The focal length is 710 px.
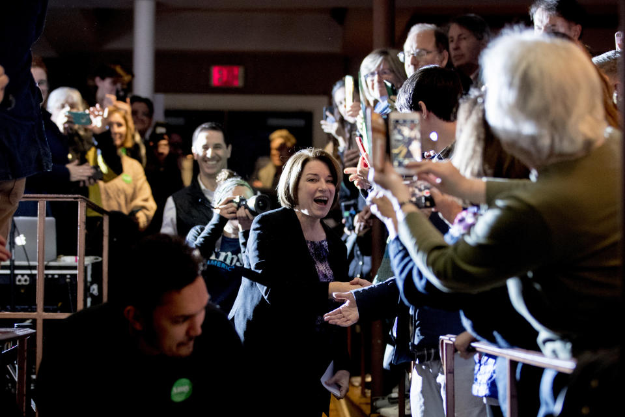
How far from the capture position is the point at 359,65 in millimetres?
9117

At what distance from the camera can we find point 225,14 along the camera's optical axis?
9156mm

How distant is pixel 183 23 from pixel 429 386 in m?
7.52

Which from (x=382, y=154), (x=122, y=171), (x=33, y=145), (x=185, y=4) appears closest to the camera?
(x=382, y=154)

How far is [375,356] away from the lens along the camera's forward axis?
4.12 metres

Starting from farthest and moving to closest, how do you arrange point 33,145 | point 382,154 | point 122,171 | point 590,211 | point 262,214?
point 122,171, point 262,214, point 33,145, point 382,154, point 590,211

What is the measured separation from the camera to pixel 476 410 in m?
2.53

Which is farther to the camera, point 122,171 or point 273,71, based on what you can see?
point 273,71

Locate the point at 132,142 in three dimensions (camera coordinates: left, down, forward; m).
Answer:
(1.25, -0.46, 4.95)

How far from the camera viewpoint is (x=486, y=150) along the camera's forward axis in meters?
1.73

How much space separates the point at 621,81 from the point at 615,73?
1.94m

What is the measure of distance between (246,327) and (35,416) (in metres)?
0.87

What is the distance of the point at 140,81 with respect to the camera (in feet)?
25.0

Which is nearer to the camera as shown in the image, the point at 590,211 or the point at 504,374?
the point at 590,211

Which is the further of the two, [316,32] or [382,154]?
[316,32]

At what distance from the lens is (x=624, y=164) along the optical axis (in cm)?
116

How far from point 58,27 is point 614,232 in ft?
27.8

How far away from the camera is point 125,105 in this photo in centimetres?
496

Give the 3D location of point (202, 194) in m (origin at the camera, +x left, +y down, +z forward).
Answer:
(0.65, -0.08, 4.19)

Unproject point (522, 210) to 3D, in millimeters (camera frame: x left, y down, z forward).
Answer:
(-418, 5, 1417)

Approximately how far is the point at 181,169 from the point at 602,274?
4.22 metres

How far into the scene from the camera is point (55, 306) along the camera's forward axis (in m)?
3.95

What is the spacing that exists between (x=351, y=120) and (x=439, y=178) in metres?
2.46
